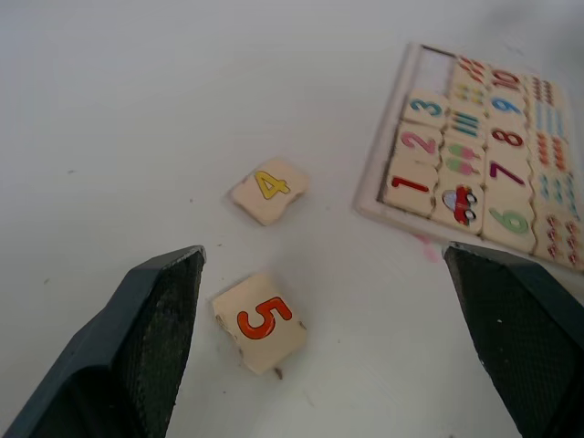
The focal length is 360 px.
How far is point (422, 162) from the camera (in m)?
0.21
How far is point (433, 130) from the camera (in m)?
0.23
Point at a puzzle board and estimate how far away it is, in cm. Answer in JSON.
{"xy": [473, 163], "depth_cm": 21.6}
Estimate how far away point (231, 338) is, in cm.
14.1
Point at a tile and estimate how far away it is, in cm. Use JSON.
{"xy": [266, 330], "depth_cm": 14.1}
